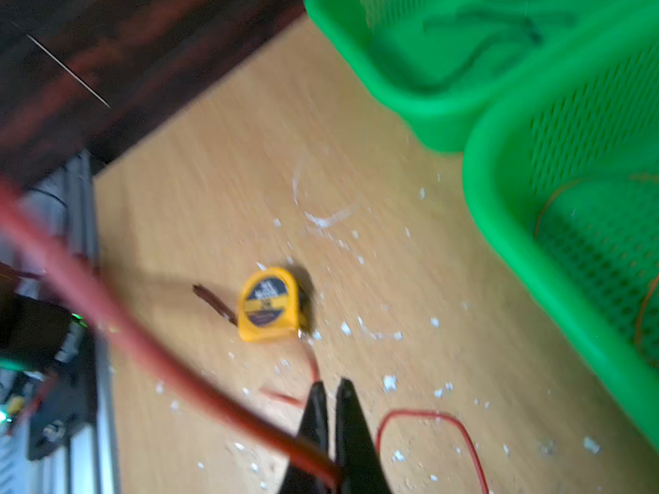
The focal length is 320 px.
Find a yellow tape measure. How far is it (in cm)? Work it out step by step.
Location: (269, 316)
Endpoints: (264, 270), (273, 339)
Apparent size = sqrt((273 - 264)**2 + (339 - 270)**2) = 70 px
Actual size ~ 5.6 cm
Depth = focal length * actual size / apparent size = 320 * 5.6 / 70 = 25.6 cm
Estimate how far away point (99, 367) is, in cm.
33.3
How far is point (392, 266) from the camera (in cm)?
27.4
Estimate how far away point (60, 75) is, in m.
0.472
